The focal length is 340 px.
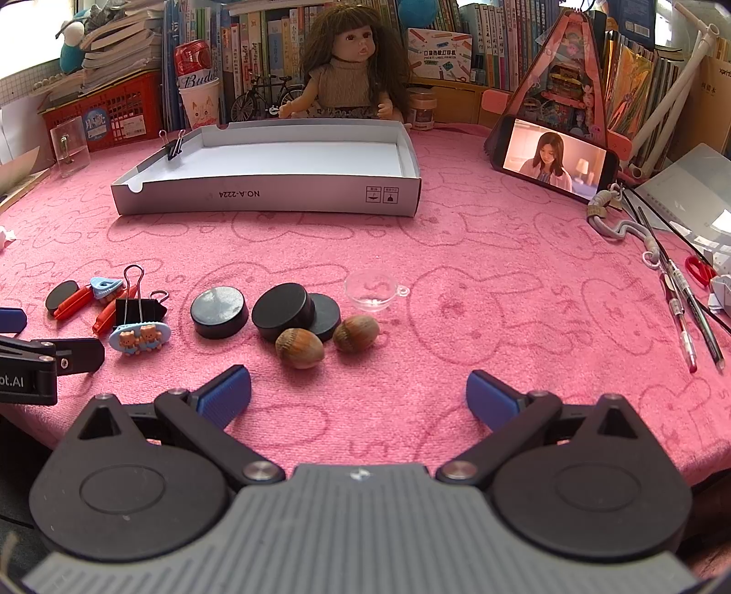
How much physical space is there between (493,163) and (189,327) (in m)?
0.393

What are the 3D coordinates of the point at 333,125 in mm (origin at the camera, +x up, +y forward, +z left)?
(232, 437, 40)

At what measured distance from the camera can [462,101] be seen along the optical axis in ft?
1.746

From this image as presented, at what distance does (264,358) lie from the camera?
6.62 inches

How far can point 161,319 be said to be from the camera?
0.585 feet

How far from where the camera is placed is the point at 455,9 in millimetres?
468

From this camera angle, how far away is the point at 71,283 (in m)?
0.193

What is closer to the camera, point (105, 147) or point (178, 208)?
point (178, 208)

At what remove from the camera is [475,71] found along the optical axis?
50.2cm

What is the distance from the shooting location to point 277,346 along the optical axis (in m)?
0.159

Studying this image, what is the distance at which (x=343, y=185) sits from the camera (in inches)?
10.42

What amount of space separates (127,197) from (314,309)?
24.5 cm

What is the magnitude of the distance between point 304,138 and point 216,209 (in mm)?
224

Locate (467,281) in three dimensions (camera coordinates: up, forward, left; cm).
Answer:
(0.7, 22.2, -7.1)

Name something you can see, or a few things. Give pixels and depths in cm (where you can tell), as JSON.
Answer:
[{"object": "small binder clip", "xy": [175, 144], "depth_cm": 36.4}, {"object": "clear plastic cup", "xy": [373, 289]}, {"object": "doll", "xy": [352, 69], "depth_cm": 45.5}, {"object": "phone", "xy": [555, 162], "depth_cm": 35.6}]

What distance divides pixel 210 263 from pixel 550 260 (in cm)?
26.2

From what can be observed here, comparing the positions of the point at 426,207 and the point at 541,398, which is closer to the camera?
the point at 541,398

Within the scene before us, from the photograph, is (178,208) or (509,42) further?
(509,42)
